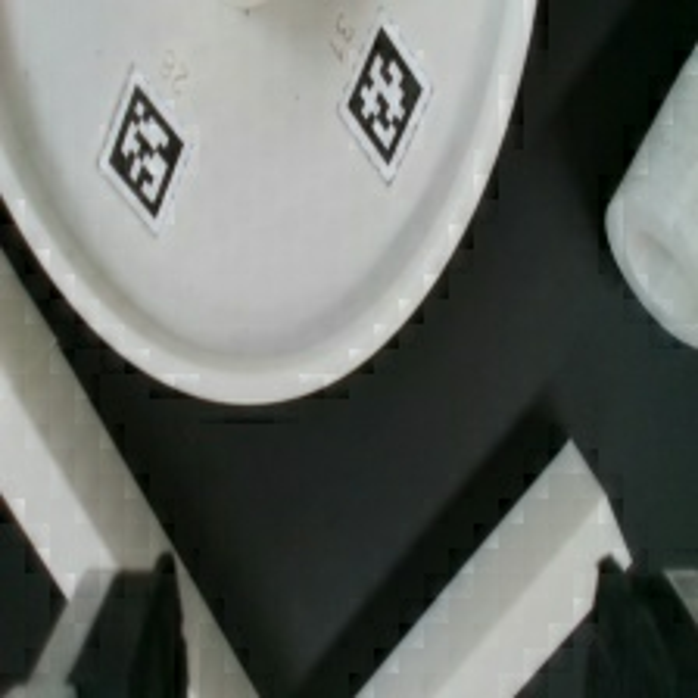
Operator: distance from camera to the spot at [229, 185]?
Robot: About 0.183 m.
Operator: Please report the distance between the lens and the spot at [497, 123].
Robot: About 0.182 m.
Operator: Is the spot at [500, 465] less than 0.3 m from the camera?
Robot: Yes.
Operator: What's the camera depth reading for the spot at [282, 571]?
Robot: About 0.214 m.
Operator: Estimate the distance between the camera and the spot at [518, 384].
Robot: About 0.202 m.
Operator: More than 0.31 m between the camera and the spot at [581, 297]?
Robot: No.
